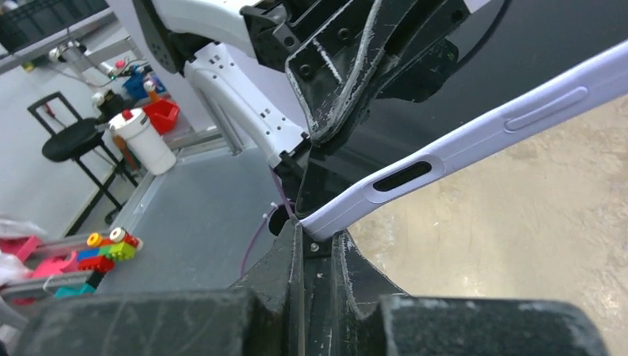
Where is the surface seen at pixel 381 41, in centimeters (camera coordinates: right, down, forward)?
(3.4, -6.8, 17.6)

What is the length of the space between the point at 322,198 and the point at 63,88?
314.8 cm

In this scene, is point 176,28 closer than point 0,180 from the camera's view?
Yes

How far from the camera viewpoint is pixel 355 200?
0.380 feet

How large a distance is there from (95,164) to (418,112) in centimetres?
306.3

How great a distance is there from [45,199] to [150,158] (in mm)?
2062

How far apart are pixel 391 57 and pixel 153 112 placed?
1.31 metres

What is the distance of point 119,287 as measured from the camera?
26.64 inches

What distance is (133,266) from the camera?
0.71m

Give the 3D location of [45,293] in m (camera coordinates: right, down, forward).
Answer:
(-0.543, 0.234, 0.715)

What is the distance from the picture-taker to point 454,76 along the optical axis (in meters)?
0.12

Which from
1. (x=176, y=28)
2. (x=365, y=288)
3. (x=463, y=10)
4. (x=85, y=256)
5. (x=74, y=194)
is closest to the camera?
(x=365, y=288)

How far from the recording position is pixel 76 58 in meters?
1.04

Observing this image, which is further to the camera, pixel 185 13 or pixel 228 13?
pixel 185 13

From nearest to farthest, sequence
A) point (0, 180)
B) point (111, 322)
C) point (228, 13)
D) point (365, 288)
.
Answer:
point (111, 322) < point (365, 288) < point (228, 13) < point (0, 180)

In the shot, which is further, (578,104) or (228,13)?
(228,13)

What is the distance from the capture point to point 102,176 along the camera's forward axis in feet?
8.88

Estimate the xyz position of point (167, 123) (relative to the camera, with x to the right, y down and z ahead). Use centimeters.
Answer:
(-51.8, -19.3, 126.3)

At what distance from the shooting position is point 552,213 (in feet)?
1.54

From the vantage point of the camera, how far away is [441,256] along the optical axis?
486 millimetres

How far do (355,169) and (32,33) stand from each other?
3.17 metres

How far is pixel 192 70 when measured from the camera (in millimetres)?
505

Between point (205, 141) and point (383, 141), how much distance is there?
967mm
